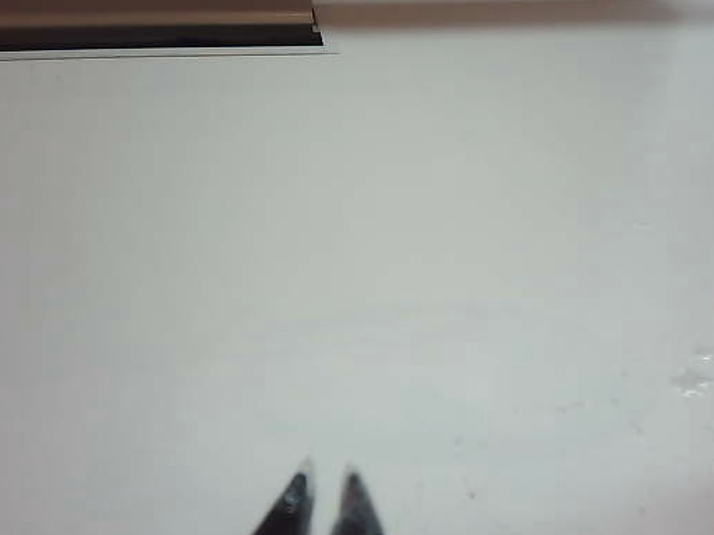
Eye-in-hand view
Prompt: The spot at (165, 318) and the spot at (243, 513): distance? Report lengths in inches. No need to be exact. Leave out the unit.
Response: 4

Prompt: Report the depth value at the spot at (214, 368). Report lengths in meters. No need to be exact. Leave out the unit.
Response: 0.26

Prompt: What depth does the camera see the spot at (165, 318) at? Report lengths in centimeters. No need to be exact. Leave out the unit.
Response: 28

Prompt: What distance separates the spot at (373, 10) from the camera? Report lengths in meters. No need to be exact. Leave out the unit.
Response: 0.59

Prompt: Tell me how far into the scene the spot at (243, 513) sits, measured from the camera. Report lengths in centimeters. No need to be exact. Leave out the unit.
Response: 22

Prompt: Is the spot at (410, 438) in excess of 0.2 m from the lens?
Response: yes

